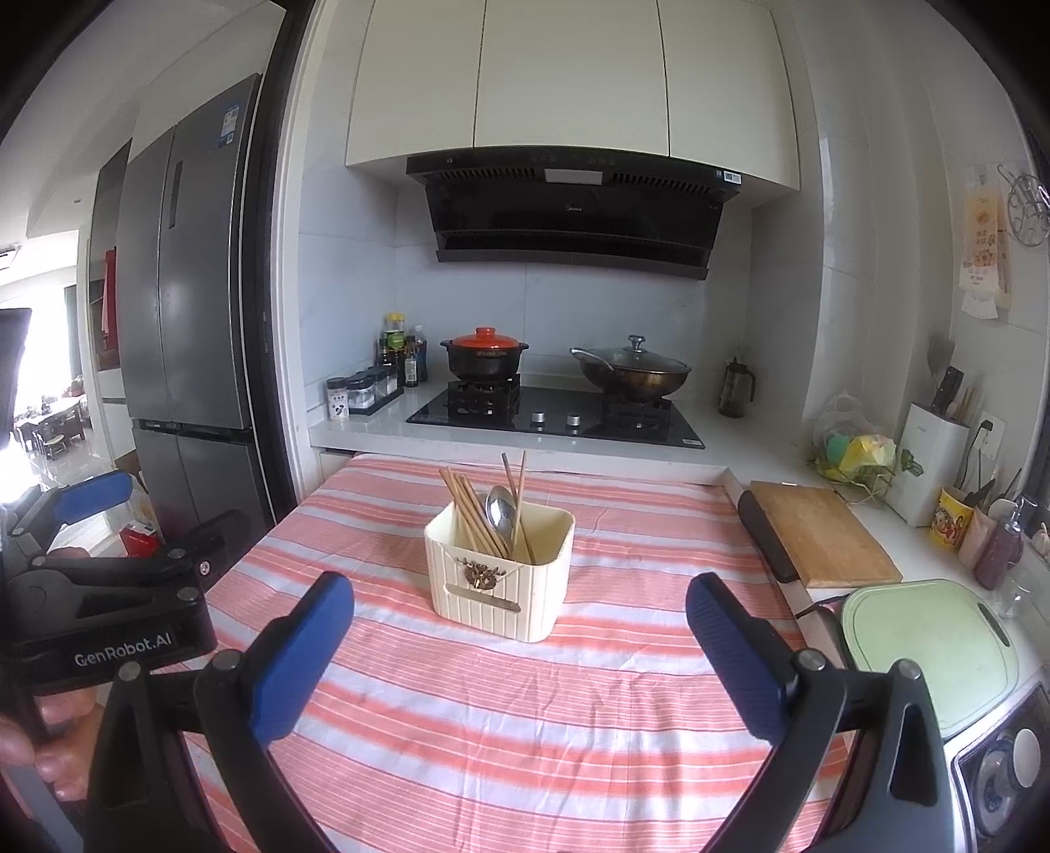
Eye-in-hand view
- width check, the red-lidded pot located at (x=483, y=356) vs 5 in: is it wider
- yes
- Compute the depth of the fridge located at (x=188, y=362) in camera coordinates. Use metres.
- ~0.880 m
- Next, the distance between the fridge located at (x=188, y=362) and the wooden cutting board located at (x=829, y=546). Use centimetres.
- ~159.4 cm
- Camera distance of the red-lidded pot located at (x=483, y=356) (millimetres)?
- ~1065 mm
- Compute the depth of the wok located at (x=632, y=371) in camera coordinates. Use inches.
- ~37.7 in
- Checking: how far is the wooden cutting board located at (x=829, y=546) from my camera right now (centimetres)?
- ~49.7 cm
